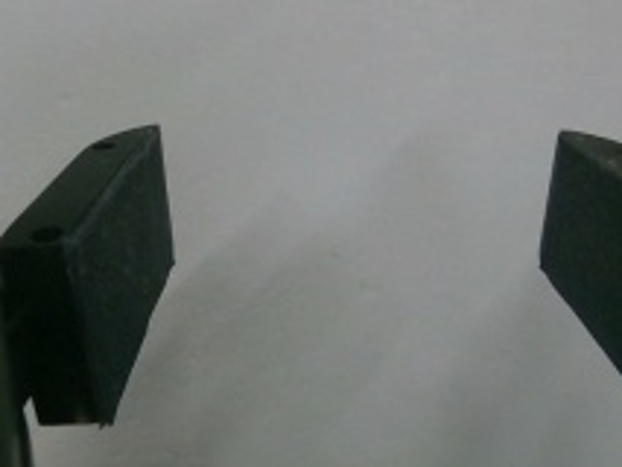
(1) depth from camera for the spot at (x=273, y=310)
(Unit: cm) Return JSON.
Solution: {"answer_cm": 12.5}
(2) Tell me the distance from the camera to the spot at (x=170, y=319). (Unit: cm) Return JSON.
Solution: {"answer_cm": 12.3}
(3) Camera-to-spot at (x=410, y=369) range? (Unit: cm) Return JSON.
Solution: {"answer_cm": 12.3}
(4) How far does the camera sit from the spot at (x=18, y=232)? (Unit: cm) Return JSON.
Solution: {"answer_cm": 7.3}
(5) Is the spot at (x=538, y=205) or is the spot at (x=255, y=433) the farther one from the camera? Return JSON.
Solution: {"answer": "spot at (x=538, y=205)"}
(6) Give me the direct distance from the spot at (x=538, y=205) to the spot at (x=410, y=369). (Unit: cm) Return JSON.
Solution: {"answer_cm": 4.7}
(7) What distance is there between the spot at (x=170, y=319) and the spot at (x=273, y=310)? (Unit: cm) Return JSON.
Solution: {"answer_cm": 2.0}
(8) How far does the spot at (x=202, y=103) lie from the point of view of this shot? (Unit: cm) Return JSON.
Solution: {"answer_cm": 14.2}
